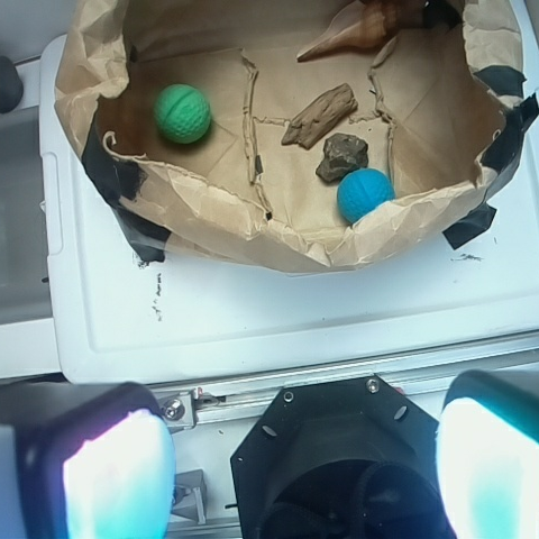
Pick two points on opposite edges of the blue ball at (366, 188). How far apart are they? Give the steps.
Physical span: about 3.9 cm
Endpoints: (338, 207), (386, 176)
Span in the image = sqrt((386 - 338)^2 + (207 - 176)^2) = 57 px
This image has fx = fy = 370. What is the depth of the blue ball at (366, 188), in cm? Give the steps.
Depth = focal length * physical span / span in the image = 370 * 3.9 / 57 = 25.3 cm
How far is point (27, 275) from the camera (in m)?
0.299
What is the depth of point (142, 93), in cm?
28.9
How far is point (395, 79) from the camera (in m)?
0.288
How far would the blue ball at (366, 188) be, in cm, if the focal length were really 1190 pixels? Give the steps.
Depth = focal length * physical span / span in the image = 1190 * 3.9 / 57 = 81.4 cm
